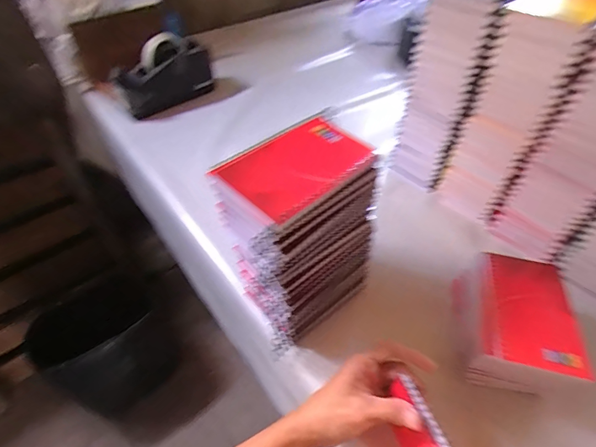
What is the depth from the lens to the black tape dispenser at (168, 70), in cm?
75.2
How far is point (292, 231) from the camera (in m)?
0.34
